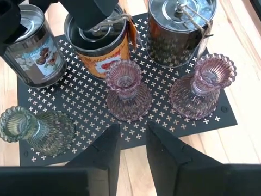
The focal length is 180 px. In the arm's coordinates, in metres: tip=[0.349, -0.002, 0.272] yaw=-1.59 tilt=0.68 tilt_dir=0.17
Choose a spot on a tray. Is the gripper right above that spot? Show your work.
Tray: at (200, 125)
Going straight down, the gripper lands at: (141, 143)
Error right in the picture ≈ 0.085 m
Error up in the picture ≈ 0.026 m
Picture right, in the arm's axes = (cos(yaw), sin(yaw)) = (cos(-1.59), sin(-1.59)) = (-0.019, -1.000)
Picture up, in the arm's axes = (-sin(yaw), cos(yaw)) = (1.000, -0.019)
Move = error right × picture right + error up × picture up = 0.085 × (-0.019, -1.000) + 0.026 × (1.000, -0.019) = (0.024, -0.085) m
New position = tip + move = (0.349, -0.002) + (0.024, -0.085) = (0.373, -0.087) m
Distance to move = √(0.024² + (-0.085)²) = 0.088 m
Lined up (within 0.02 m)? 0.088 ≥ 0.02, so no
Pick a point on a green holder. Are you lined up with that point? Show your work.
Green holder: at (32, 129)
Going straight down, the gripper lands at: (141, 143)
Error right in the picture ≈ -0.119 m
Error up in the picture ≈ 0.012 m
Picture right, in the arm's axes = (cos(yaw), sin(yaw)) = (cos(-1.59), sin(-1.59)) = (-0.019, -1.000)
Picture up, in the arm's axes = (-sin(yaw), cos(yaw)) = (1.000, -0.019)
Move = error right × picture right + error up × picture up = -0.119 × (-0.019, -1.000) + 0.012 × (1.000, -0.019) = (0.014, 0.119) m
New position = tip + move = (0.349, -0.002) + (0.014, 0.119) = (0.363, 0.117) m
Distance to move = √(0.014² + 0.119²) = 0.120 m
Lined up (within 0.02 m)? 0.120 ≥ 0.02, so no
